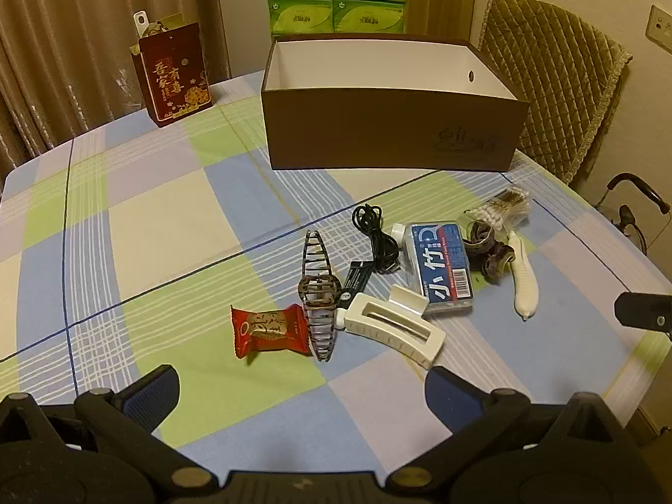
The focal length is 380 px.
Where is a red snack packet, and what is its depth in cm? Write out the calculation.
Pixel: (269, 330)
Edge pixels: (233, 332), (307, 329)
Apparent size = √((307 − 233)² + (332 − 329)²) = 74 px
Real size ≈ 6.4 cm
Depth = focal length × real size ÷ apparent size = 380 × 6.4 ÷ 74 = 32.9 cm
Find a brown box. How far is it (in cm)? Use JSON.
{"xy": [393, 128], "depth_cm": 43.2}
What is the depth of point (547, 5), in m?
0.59
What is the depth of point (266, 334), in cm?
31.8
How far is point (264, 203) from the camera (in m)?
0.45
